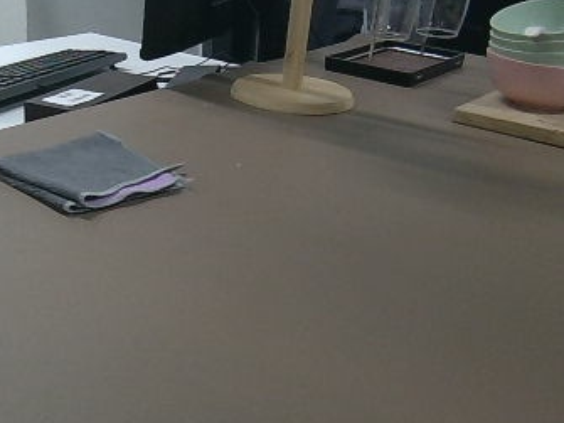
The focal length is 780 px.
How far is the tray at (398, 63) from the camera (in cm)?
110.2
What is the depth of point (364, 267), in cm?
53.5
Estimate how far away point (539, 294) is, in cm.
51.3
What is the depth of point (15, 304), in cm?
46.3
